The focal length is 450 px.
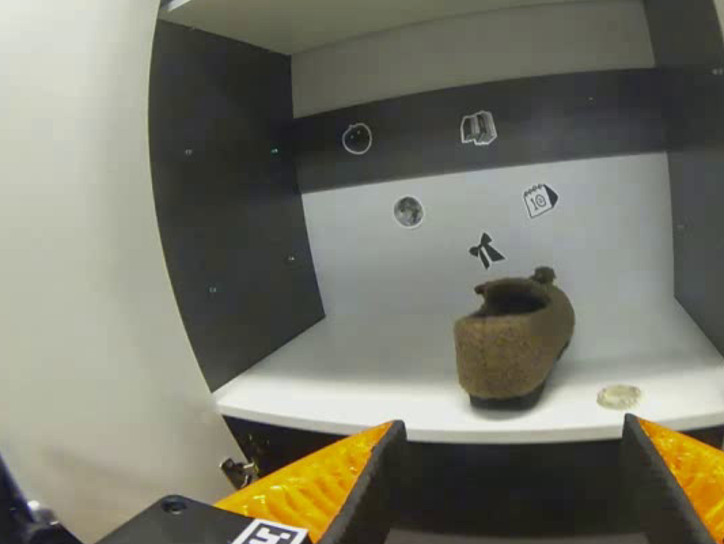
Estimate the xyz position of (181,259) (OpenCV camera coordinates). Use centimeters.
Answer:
(-18.9, -1.2, 41.7)

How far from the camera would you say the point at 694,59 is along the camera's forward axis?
24.6 centimetres

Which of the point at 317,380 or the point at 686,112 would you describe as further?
the point at 317,380

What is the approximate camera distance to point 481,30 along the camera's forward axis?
473mm

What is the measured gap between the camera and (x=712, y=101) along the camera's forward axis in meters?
0.230

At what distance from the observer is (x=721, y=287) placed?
26.2cm

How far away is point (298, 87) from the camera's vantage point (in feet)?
1.966

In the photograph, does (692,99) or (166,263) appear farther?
(166,263)

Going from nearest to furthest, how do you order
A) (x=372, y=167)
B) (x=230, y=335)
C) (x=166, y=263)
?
(x=166, y=263) < (x=230, y=335) < (x=372, y=167)

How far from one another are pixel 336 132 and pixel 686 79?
45.6 cm

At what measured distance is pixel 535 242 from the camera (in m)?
0.514

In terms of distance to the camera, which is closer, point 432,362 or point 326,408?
point 326,408

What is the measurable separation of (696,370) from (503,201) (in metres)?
0.335

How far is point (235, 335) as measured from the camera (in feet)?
1.582

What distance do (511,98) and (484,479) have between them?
542 millimetres

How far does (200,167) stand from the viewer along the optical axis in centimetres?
44.5

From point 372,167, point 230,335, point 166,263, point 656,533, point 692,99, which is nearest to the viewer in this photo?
point 656,533

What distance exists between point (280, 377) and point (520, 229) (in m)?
0.356

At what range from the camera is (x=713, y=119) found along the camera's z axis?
0.235 meters

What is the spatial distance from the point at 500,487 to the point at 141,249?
473 mm

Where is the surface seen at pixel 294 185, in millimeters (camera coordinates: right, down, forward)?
(-104, -137, 616)

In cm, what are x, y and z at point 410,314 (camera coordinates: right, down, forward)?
(6.7, 6.8, 59.9)

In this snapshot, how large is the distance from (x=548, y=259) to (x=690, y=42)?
13.60 inches
